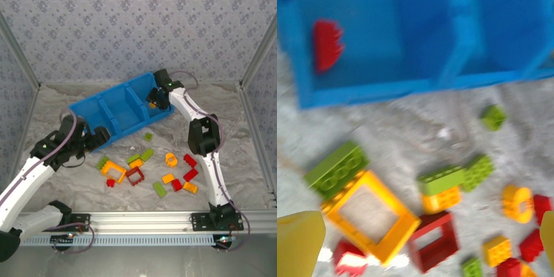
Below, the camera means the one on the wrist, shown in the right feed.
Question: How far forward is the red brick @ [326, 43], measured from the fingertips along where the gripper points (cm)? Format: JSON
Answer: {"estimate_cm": 17.2}

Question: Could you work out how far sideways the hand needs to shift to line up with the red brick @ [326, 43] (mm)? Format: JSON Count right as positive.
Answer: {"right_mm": -104}

